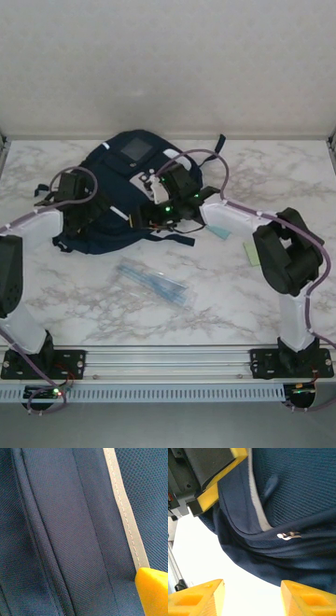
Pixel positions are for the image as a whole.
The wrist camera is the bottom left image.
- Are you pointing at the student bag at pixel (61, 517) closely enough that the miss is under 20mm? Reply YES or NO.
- NO.
